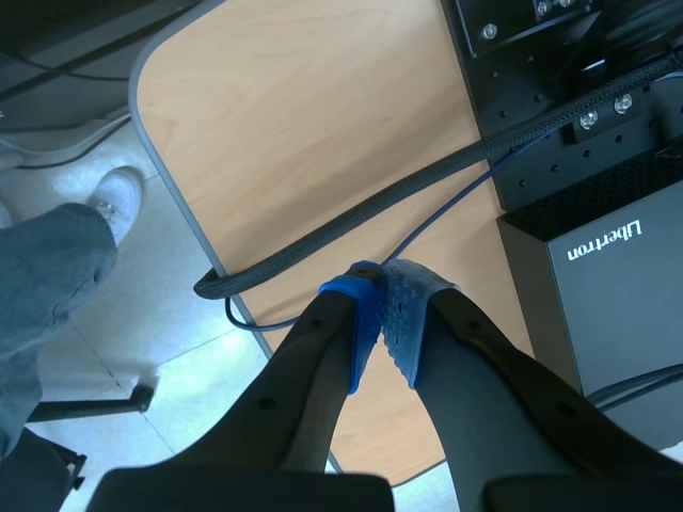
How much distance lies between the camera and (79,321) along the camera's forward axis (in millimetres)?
1101

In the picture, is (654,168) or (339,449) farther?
(339,449)

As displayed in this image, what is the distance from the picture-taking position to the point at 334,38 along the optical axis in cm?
30.6

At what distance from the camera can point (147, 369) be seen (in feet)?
3.86

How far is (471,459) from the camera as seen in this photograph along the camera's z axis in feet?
0.28

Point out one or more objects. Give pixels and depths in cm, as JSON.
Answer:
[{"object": "black box", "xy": [608, 276], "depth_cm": 32.1}, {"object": "wooden desk", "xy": [320, 128], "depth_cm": 32.5}]

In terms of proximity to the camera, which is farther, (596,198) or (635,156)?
(635,156)

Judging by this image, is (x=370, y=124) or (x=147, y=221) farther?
(x=147, y=221)

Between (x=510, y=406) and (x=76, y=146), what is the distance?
1.16m

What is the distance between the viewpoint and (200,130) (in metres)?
0.31

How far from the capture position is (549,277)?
0.33 meters

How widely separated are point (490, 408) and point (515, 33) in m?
0.32

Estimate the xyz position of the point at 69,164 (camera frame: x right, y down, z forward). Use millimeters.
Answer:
(-653, -239, 988)

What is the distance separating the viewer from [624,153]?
0.36m

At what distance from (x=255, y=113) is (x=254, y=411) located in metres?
0.29

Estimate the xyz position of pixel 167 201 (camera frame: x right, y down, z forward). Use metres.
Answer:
(-0.439, -0.159, 1.034)

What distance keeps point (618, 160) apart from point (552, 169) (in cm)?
6.2

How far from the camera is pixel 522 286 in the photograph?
0.39 m
